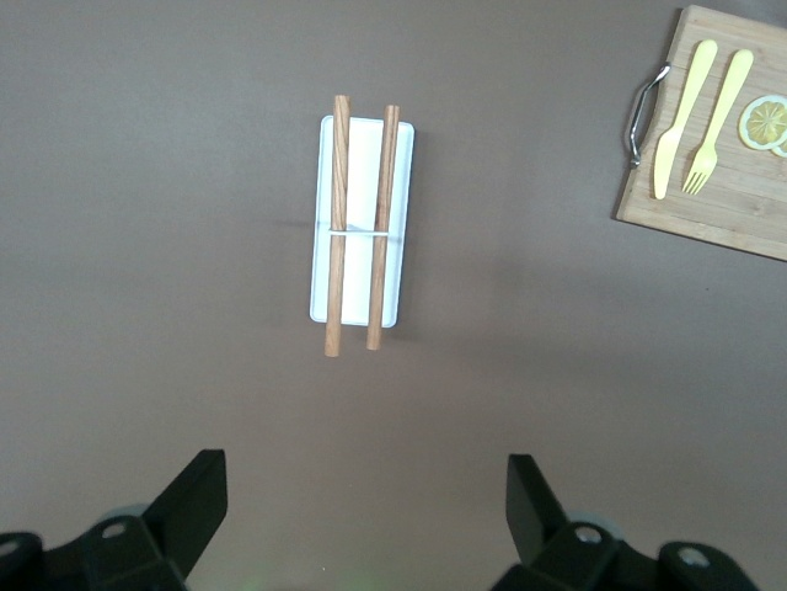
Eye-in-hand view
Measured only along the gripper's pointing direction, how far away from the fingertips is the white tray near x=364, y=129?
390 mm forward.
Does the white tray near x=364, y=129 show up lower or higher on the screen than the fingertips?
In the camera image, the white tray near x=364, y=129 appears higher than the fingertips.
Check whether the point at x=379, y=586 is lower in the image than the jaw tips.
Yes.
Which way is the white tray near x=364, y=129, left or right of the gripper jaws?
Left, that's it.
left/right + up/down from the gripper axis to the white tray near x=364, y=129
It's 27 mm left and 220 mm up.
